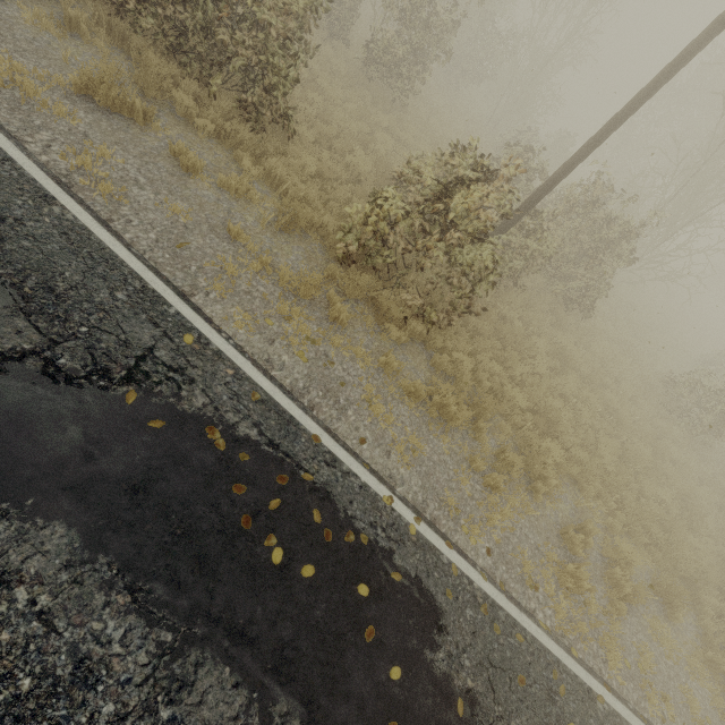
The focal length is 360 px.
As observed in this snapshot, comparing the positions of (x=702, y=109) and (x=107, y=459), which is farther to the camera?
(x=702, y=109)

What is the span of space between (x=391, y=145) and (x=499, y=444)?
9.83 meters

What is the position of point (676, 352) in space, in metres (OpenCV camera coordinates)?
(16.41, -0.50, 18.92)

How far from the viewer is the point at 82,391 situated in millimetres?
3627

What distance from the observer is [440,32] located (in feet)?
42.8

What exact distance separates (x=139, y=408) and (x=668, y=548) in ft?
36.3

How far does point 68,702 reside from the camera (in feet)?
8.46

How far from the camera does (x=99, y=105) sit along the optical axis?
6.05m

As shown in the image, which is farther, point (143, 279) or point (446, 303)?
point (446, 303)

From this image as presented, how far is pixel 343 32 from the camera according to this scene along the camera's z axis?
14164 mm

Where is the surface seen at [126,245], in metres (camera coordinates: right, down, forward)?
(-3.17, -1.57, 4.87)

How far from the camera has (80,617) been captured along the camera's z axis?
2.82 m

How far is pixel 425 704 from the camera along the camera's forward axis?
12.7ft

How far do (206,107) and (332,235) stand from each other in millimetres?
3928

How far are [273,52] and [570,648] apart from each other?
1125 cm

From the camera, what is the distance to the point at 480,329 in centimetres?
912

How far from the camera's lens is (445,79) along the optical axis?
22.4 meters

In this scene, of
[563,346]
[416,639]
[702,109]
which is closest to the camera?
[416,639]

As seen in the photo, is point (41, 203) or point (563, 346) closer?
point (41, 203)

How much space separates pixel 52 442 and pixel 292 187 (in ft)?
20.9

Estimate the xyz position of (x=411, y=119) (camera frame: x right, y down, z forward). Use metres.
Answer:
(1.99, -9.83, 14.66)

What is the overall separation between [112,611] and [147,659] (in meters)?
0.48

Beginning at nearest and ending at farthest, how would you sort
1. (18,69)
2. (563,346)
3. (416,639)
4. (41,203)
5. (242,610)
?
(242,610) → (416,639) → (41,203) → (18,69) → (563,346)
